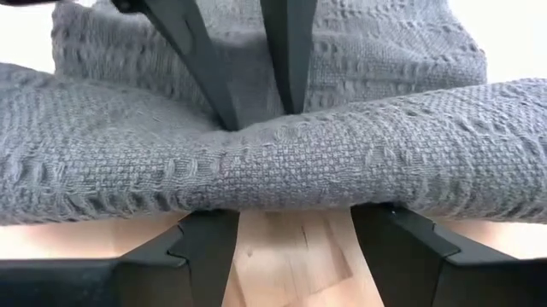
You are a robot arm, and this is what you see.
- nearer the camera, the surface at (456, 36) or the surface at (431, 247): The surface at (431, 247)
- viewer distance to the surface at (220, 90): 11.3 cm
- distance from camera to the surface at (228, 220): 8.4 cm
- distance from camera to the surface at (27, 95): 9.9 cm
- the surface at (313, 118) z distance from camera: 9.8 cm
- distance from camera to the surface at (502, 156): 8.3 cm
